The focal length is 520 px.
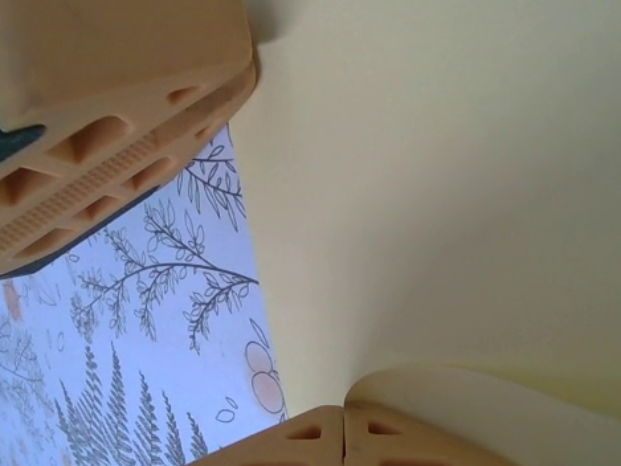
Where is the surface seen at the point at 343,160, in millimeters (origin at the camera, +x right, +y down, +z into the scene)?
(5, -11, 83)

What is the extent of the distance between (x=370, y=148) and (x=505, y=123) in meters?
0.02

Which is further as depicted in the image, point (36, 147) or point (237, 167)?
point (237, 167)

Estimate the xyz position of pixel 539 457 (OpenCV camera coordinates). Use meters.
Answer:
(0.031, 0.031, 0.069)

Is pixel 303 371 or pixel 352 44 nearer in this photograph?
pixel 352 44

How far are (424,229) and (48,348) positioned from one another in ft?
0.65

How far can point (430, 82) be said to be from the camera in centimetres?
6.9

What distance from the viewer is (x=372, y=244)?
0.271ft

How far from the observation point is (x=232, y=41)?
0.256 ft

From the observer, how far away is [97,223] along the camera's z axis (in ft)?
0.35

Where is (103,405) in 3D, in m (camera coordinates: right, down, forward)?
(-0.074, 0.062, 0.189)

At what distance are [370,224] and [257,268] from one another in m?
0.03

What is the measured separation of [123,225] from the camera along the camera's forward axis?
0.14 metres

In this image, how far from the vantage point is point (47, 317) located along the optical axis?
0.21 meters

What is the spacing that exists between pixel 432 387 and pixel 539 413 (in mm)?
17

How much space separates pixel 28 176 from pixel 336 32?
0.160ft

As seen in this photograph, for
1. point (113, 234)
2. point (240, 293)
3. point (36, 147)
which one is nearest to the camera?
point (36, 147)

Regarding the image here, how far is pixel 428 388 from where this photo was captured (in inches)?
3.18

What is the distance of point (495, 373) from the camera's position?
2.81 inches

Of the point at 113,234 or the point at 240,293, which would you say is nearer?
the point at 240,293

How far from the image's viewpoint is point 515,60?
2.39 inches

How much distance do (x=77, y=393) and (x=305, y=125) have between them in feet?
0.56

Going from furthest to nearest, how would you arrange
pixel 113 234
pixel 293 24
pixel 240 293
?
pixel 113 234 → pixel 240 293 → pixel 293 24
